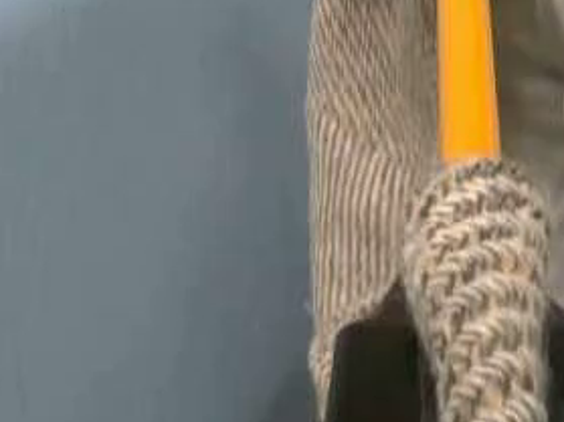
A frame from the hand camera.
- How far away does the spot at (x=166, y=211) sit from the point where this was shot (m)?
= 0.585
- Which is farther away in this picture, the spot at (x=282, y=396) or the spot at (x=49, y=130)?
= spot at (x=282, y=396)
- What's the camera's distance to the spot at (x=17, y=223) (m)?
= 0.503
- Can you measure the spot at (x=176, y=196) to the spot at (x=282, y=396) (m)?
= 0.203
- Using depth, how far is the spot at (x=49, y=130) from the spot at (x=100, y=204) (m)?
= 0.055
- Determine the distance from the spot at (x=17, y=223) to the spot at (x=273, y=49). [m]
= 0.263
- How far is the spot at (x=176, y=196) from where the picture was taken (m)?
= 0.590
